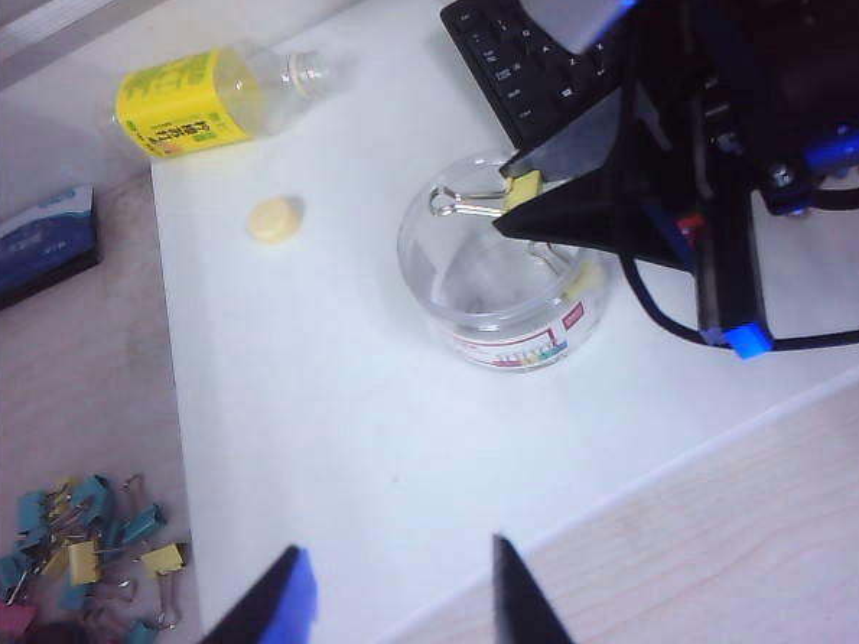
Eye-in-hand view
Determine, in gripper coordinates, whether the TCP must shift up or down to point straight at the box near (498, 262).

Go down.

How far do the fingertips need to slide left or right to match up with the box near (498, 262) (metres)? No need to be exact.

0.03 metres to the right, approximately.

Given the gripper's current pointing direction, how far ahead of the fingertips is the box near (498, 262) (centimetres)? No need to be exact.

29 centimetres forward.

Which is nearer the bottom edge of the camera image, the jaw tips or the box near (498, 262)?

The jaw tips are closer to the bottom edge than the box near (498, 262).

